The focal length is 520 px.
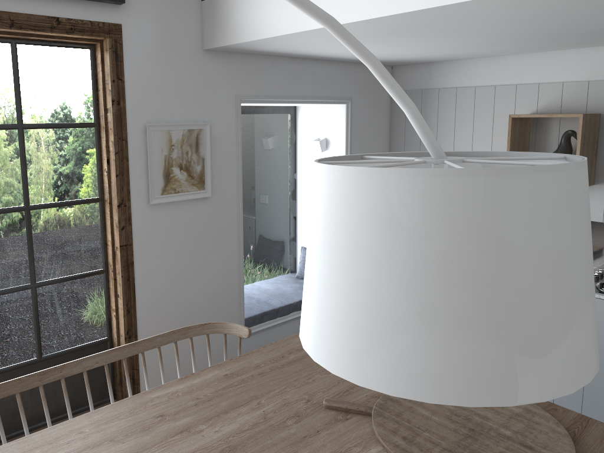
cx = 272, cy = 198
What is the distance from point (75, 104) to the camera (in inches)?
114

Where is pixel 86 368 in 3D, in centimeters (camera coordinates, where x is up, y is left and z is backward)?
(-67, 73, -205)

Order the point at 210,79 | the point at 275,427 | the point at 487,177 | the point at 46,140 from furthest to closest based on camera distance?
the point at 210,79, the point at 46,140, the point at 275,427, the point at 487,177

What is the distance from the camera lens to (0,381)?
2805 mm

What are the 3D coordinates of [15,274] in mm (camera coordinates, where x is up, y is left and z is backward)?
(-407, 1372, -2792)

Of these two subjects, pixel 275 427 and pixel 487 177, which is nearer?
pixel 487 177

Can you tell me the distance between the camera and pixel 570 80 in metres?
3.40

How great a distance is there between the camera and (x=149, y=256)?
124 inches

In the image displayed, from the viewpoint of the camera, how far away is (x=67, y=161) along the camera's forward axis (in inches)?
114

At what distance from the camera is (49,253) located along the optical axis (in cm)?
289

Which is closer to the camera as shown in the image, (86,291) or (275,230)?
(86,291)

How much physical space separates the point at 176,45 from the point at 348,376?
273 centimetres

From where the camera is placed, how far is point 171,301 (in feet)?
10.7

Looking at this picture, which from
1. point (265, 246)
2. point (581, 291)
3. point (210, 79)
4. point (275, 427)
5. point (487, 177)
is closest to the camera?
point (487, 177)

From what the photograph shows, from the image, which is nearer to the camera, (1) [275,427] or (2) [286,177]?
(1) [275,427]

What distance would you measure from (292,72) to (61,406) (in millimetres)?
2602

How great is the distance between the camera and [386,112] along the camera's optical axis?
445 cm

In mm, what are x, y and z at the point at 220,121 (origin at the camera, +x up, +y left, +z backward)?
(498, 334, -3357)

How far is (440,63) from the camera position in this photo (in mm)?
4094

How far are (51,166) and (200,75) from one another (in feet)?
3.38

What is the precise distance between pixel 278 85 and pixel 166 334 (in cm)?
200

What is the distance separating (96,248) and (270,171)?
181 cm

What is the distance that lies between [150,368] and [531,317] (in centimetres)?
295
